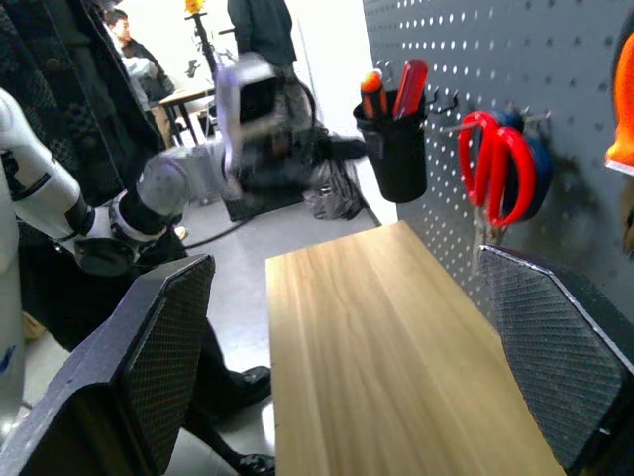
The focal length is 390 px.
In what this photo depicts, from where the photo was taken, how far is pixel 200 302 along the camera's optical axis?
92 millimetres

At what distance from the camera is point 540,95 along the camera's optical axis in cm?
29.0

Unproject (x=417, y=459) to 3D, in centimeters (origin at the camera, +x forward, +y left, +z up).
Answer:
(36.4, -10.0, -21.0)

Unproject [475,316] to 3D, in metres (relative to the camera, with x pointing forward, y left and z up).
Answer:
(0.510, -0.216, -0.106)

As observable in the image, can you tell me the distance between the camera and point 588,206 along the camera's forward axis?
275 millimetres

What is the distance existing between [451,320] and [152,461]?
0.498 meters

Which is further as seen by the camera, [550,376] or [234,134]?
[234,134]

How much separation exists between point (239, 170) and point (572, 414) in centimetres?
30.7

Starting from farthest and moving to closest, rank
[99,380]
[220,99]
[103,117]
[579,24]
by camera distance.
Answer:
1. [103,117]
2. [220,99]
3. [579,24]
4. [99,380]

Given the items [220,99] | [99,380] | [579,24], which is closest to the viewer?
[99,380]

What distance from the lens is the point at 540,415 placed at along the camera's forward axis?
0.078m

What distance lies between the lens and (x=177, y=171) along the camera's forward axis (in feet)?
1.345

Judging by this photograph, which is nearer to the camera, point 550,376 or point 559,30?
point 550,376

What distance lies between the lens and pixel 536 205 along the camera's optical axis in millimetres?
286

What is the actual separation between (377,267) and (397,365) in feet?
0.722

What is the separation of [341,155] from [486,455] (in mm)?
306

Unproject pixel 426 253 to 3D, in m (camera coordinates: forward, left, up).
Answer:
(0.666, -0.196, -0.030)

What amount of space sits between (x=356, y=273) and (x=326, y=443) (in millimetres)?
309

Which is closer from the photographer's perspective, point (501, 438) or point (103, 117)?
point (501, 438)

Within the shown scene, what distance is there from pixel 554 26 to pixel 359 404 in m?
0.386

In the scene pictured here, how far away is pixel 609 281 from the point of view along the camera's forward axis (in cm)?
27.7

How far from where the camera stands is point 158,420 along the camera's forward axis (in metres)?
0.069

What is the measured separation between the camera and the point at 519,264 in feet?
0.282
